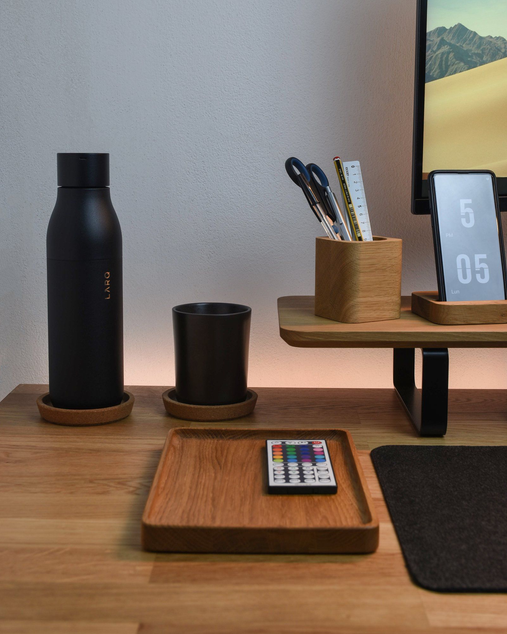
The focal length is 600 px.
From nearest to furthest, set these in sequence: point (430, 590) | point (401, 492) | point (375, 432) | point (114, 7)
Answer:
1. point (430, 590)
2. point (401, 492)
3. point (375, 432)
4. point (114, 7)

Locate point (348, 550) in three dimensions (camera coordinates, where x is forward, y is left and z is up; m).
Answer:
(0.50, -0.08, -0.19)

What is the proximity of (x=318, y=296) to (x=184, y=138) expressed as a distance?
37 cm

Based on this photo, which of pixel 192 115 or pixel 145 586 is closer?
pixel 145 586

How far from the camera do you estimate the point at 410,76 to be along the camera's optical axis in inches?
36.9

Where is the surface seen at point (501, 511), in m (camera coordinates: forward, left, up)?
(0.55, -0.23, -0.18)

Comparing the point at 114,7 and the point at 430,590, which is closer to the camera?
the point at 430,590

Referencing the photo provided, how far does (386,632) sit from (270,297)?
652 mm

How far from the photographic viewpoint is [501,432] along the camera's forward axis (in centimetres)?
75

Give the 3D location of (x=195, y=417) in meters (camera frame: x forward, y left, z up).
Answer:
(0.78, 0.08, -0.13)

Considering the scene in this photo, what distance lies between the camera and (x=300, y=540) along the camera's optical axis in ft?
1.63

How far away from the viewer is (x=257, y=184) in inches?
38.2

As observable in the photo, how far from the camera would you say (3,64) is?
944 mm

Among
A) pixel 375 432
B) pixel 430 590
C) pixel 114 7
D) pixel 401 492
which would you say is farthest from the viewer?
pixel 114 7

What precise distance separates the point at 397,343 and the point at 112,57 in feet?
2.05

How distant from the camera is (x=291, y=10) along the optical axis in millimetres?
922

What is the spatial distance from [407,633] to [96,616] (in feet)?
0.70

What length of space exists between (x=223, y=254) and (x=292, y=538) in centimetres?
58

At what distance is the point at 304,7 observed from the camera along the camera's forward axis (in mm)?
921

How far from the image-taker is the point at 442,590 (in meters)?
0.45

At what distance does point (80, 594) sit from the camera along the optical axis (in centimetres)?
44

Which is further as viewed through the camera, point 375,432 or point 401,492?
point 375,432

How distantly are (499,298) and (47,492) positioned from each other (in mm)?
582
